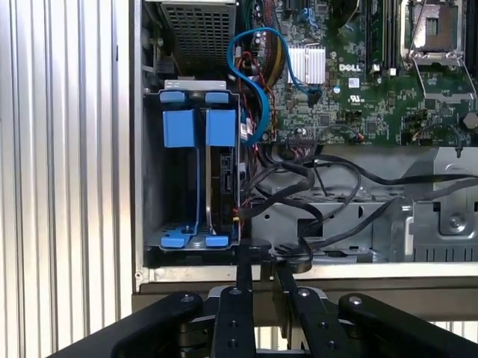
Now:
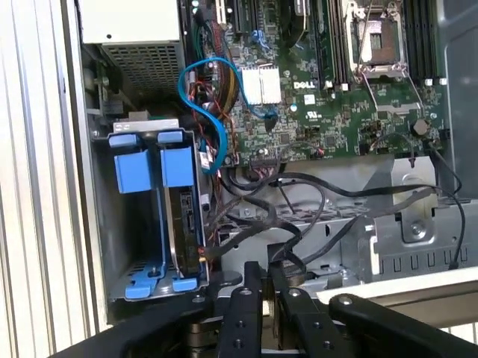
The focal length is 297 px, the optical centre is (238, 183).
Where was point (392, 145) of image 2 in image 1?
[437, 137]
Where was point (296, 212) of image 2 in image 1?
[328, 195]
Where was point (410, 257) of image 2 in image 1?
[445, 250]
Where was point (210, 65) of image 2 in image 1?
[257, 40]
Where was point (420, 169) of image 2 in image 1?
[466, 160]
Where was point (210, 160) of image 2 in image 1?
[249, 132]
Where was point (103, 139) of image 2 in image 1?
[154, 94]
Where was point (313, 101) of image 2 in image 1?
[357, 85]
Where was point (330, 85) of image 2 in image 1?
[377, 69]
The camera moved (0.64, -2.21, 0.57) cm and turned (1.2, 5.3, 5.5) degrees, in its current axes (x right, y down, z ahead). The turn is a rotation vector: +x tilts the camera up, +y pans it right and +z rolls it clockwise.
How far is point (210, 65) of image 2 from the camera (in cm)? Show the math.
Match in image 1: (257, 40)
Lens distortion: small
Corrected for the turn = (257, 40) rotated by (-1.2, -5.3, -5.5) degrees = (216, 48)
Parallax in y = 48 − 65 = -17 px
Pixels from centre = 48 − 183 = -135 px
Depth = (focal length × move down − pixels from centre × move ahead) ÷ parallax = (297 × (-2.21) − (-135) × 0.57) ÷ (-17) = (-656.37 − (-76.95)) ÷ (-17) = -579.42 ÷ (-17) = 34.1 cm
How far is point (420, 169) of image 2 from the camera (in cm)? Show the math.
Match in image 1: (466, 160)
Lens distortion: small
Corrected for the turn = (466, 160) rotated by (-1.2, -5.3, -5.5) degrees = (422, 148)
Parallax in y = 148 − 169 = -21 px
Pixels from centre = 148 − 183 = -35 px
Depth = (focal length × move down − pixels from centre × move ahead) ÷ parallax = (297 × (-2.21) − (-35) × 0.57) ÷ (-21) = (-656.37 − (-19.95)) ÷ (-21) = -636.42 ÷ (-21) = 30.3 cm
